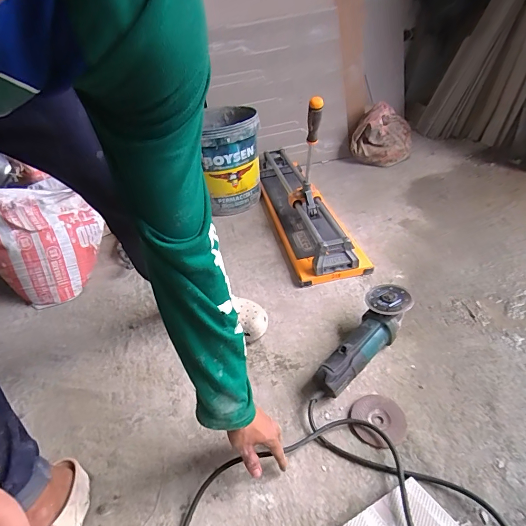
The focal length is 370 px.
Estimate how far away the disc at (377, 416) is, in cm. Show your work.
Edges: (348, 417), (405, 417)
True size ≈ 10.6 cm
Apparent size = 405 - 348 = 57 px
Distance = focal length * true size / apparent size = 370 * 10.6 / 57 = 68.8 cm
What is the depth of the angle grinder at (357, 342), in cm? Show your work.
Edges: (400, 286), (328, 396)
True size ≈ 27.8 cm
Apparent size = sqrt((400 - 328)^2 + (396 - 286)^2) = 131 px
Distance = focal length * true size / apparent size = 370 * 27.8 / 131 = 78.5 cm
